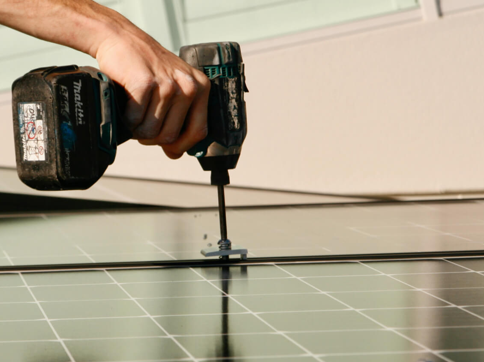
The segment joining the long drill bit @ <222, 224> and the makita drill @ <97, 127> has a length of 0.25 m.
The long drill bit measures 0.01 m across.
